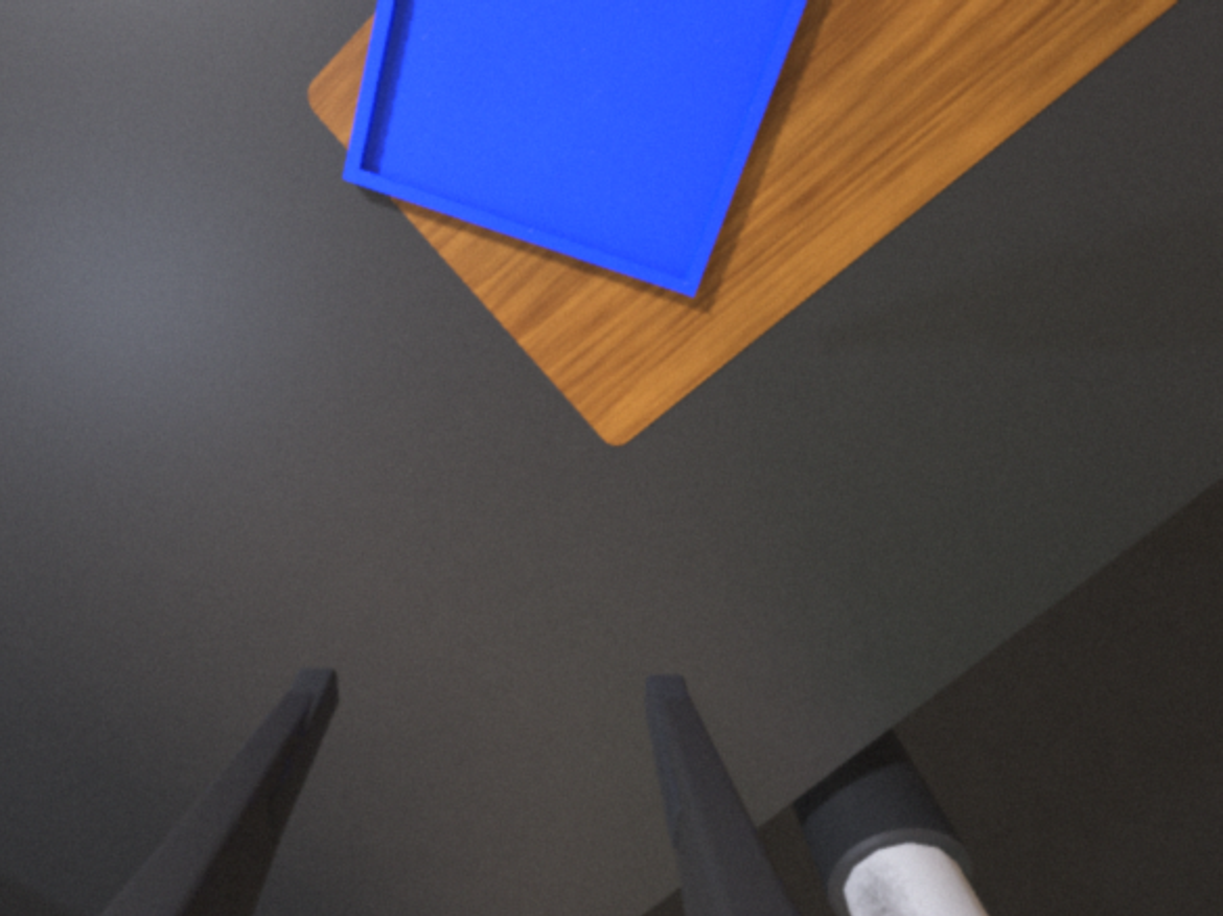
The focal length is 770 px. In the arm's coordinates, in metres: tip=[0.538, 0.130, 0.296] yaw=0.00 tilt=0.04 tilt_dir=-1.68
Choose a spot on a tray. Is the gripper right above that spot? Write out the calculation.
Tray: pixel (573, 120)
Where the gripper would land: (527, 394)
Error right in the image ≈ 0.018 m
Error up in the image ≈ 0.121 m
Image right, in the arm's axes = (cos(yaw), sin(yaw)) = (cos(0.00), sin(0.00)) = (1.000, 0.000)
Image up, in the arm's axes = (-sin(yaw), cos(yaw)) = (0.000, 1.000)
Move = error right × image right + error up × image up = 0.018 × (1.000, 0.000) + 0.121 × (0.000, 1.000) = (0.018, 0.121) m
New position = tip + move = (0.538, 0.130) + (0.018, 0.121) = (0.556, 0.251) m
Distance to move = √(0.018² + 0.121²) = 0.122 m
Lined up (within 0.02 m)? 0.122 ≥ 0.02, so no
